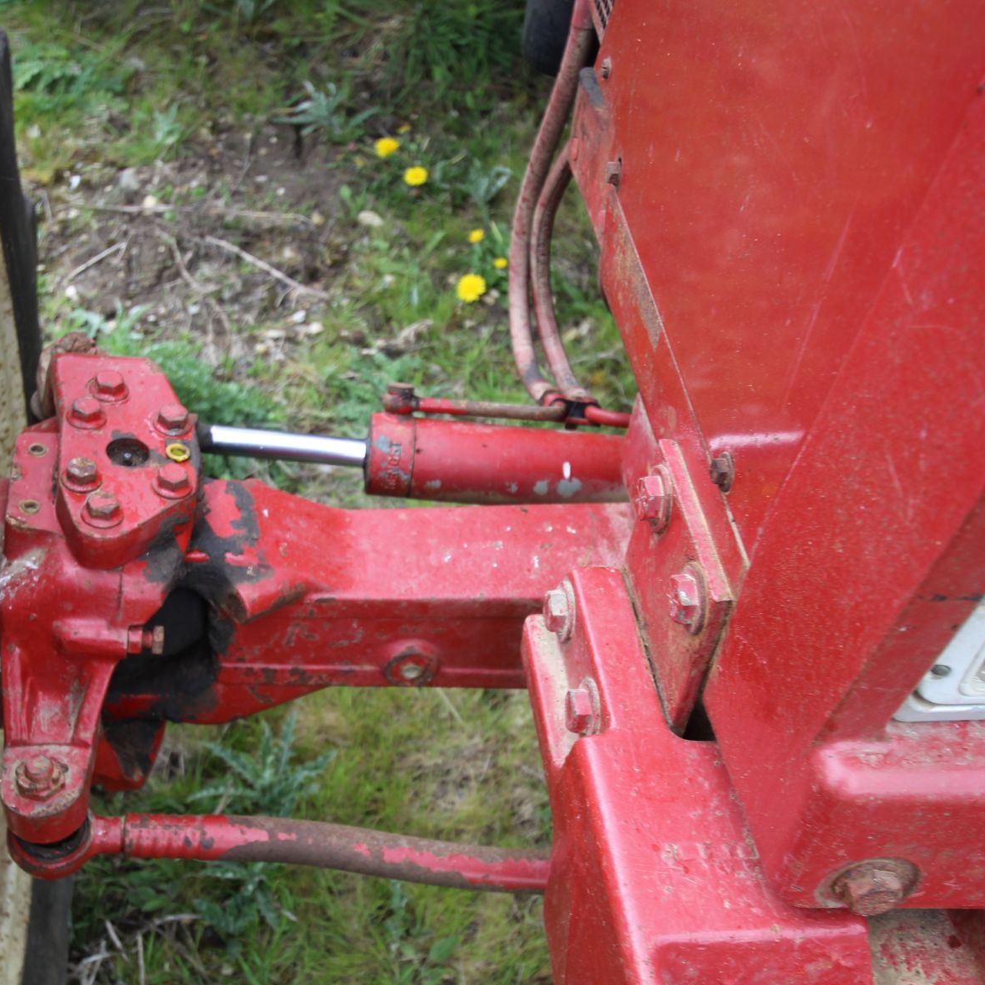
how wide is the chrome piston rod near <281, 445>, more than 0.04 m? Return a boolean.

False

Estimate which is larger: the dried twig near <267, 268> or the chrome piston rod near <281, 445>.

The dried twig

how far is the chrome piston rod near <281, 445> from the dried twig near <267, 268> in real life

0.86 m

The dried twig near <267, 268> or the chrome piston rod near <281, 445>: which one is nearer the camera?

The chrome piston rod

